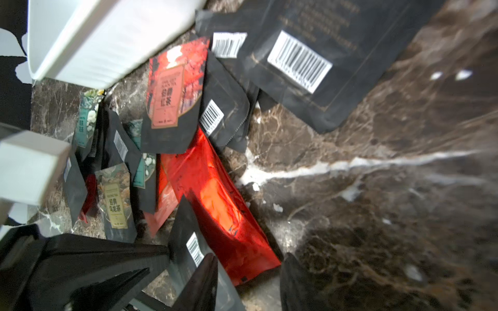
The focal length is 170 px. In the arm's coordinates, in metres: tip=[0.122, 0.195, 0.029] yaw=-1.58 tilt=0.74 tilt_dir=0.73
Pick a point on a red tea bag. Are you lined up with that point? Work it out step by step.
Red tea bag: at (223, 215)
Where the gripper would land, going straight down: (257, 251)
Gap right in the image ≈ -0.022 m
Gap up in the image ≈ 0.017 m
Image right, in the arm's axes = (cos(yaw), sin(yaw)) = (cos(-1.58), sin(-1.58)) = (-0.009, -1.000)
Image up, in the arm's axes = (-sin(yaw), cos(yaw)) = (1.000, -0.009)
Move = gap right * image right + gap up * image up = -0.022 * (-0.009, -1.000) + 0.017 * (1.000, -0.009) = (0.017, 0.022) m
New position = tip + move = (0.122, 0.195) + (0.017, 0.022) = (0.139, 0.217) m
Length of the move = sqrt(0.017^2 + 0.022^2) = 0.028 m
Lined up (within 0.02 m)? 0.028 >= 0.02, so no
